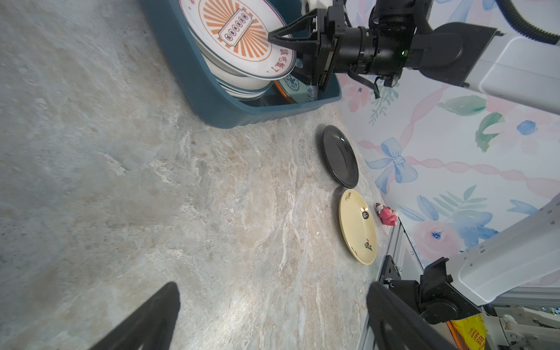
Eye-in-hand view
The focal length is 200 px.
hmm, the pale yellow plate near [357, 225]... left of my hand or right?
right

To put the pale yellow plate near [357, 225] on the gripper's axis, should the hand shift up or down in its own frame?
down

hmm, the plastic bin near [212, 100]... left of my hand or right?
left

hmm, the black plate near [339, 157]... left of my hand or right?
right

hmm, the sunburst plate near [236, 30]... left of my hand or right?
left

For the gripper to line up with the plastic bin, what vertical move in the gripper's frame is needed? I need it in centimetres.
6.4 centimeters up

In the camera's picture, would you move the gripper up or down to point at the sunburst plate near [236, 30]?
up

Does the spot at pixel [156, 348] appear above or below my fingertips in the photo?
below

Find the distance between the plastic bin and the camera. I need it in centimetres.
around 20.6 centimeters

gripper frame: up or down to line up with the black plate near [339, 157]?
down

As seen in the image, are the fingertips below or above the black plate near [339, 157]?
below

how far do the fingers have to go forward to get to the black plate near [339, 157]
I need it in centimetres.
around 38.2 centimeters

